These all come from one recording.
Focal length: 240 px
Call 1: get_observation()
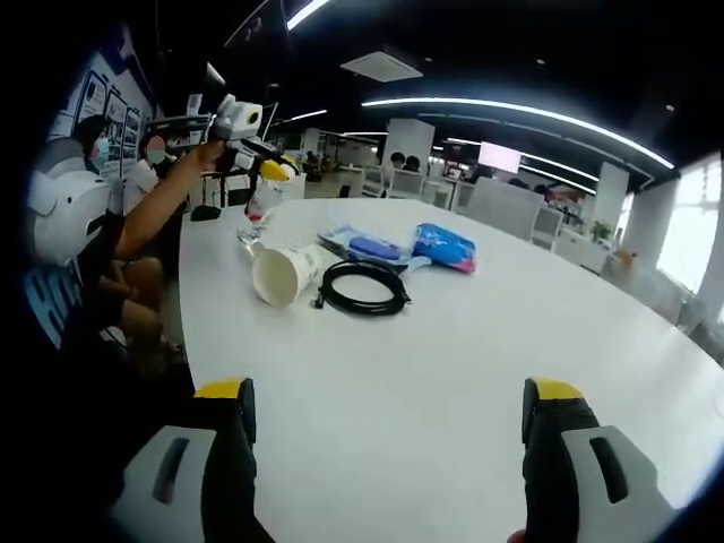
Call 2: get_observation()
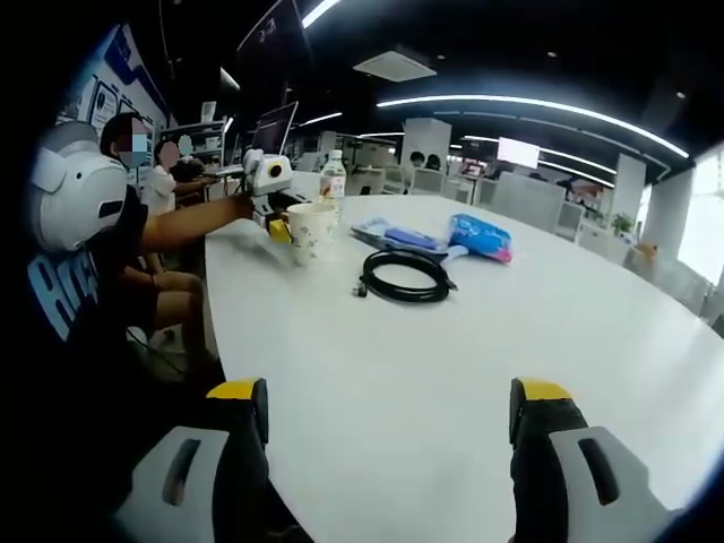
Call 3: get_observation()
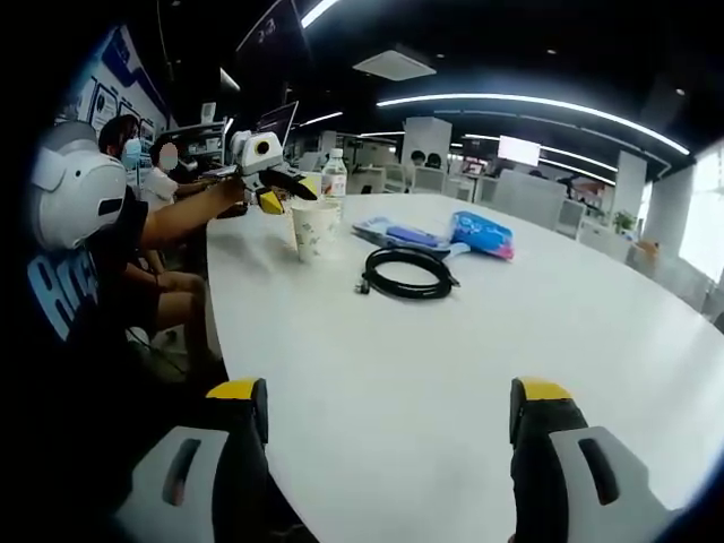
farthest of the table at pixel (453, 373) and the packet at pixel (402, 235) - The packet
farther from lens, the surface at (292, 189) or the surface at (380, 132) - The surface at (380, 132)
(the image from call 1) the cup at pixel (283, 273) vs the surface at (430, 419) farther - The cup at pixel (283, 273)
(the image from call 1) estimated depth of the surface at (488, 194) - 1.42 metres
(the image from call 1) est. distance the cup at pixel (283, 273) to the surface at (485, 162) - 4.49 metres
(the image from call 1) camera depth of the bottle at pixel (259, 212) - 0.40 metres
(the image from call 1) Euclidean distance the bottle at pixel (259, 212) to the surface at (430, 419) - 0.42 metres
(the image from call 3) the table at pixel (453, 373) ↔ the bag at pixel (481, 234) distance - 0.32 metres
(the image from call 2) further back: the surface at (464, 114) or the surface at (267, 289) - The surface at (464, 114)
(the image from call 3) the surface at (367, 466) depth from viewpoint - 0.11 metres
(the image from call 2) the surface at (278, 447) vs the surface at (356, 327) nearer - The surface at (278, 447)
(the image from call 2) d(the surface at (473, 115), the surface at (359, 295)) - 5.13 metres
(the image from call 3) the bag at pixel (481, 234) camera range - 0.43 metres
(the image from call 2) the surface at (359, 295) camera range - 0.28 metres
